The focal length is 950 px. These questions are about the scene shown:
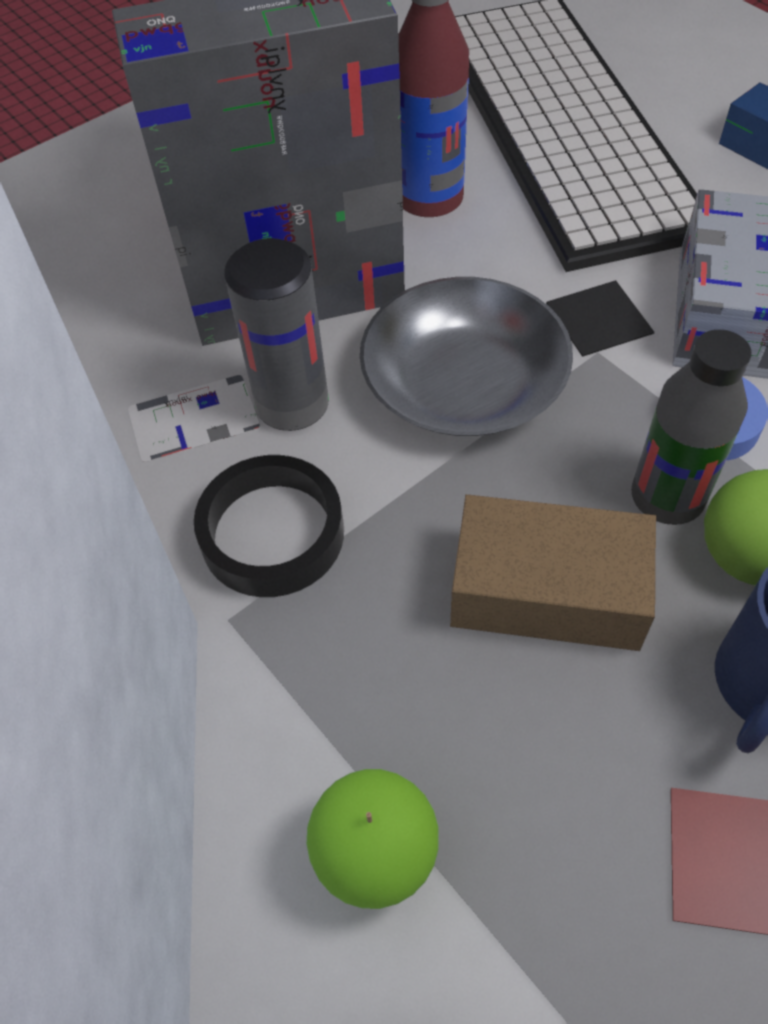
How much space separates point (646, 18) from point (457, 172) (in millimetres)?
342

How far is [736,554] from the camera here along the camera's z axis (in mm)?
558

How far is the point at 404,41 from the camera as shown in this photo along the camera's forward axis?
0.685 m

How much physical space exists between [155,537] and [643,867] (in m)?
0.311

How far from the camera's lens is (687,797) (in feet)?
1.712

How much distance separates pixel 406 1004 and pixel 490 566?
234 mm

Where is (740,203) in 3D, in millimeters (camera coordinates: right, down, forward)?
(260, -225, 694)

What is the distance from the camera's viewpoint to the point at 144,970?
0.403 meters

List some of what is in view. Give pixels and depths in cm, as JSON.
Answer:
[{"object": "card", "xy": [192, 418], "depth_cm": 68.5}, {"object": "keyboard", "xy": [573, 137], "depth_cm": 81.8}]

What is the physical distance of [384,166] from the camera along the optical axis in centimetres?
63.3

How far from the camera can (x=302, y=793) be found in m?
0.534

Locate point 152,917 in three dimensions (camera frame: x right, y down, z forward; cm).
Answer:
(-10.3, 18.0, 42.4)

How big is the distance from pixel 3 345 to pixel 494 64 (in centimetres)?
71.4

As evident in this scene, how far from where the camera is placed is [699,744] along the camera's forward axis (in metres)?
0.540

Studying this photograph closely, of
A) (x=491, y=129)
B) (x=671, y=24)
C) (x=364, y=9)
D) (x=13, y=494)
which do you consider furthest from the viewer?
(x=671, y=24)

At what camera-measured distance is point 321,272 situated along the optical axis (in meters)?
0.694

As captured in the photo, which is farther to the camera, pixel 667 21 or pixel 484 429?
pixel 667 21

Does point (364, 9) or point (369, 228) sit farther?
point (369, 228)
